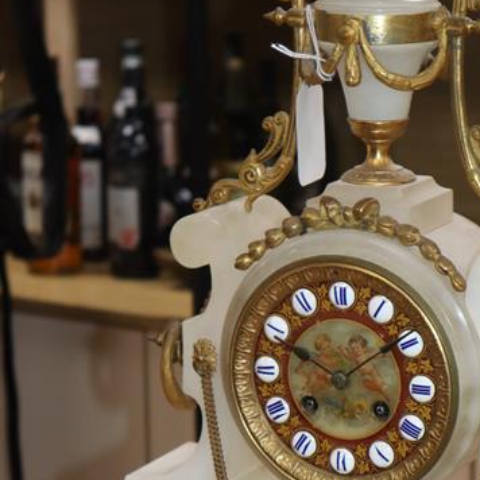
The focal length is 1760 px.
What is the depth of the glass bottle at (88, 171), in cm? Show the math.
Endpoints: (84, 57), (93, 261)
Physical size ≈ 34.8 cm
Apparent size = √((93 − 84)² + (261 − 57)²) = 204 px
Depth = focal length × physical size ÷ apparent size = 1760 × 34.8 ÷ 204 = 300.2 cm
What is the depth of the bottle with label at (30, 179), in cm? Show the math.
Endpoints: (32, 116), (32, 242)
Physical size ≈ 21.3 cm
Apparent size = 242 − 116 = 126 px
Depth = focal length × physical size ÷ apparent size = 1760 × 21.3 ÷ 126 = 297.5 cm
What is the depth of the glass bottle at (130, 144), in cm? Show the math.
Endpoints: (132, 40), (130, 278)
Physical size ≈ 39.6 cm
Apparent size = √((132 − 130)² + (278 − 40)²) = 238 px
Depth = focal length × physical size ÷ apparent size = 1760 × 39.6 ÷ 238 = 292.8 cm
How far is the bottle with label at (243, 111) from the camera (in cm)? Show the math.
Endpoints: (234, 32), (234, 171)
Physical size ≈ 24.4 cm
Apparent size = 171 − 32 = 139 px
Depth = focal length × physical size ÷ apparent size = 1760 × 24.4 ÷ 139 = 308.9 cm
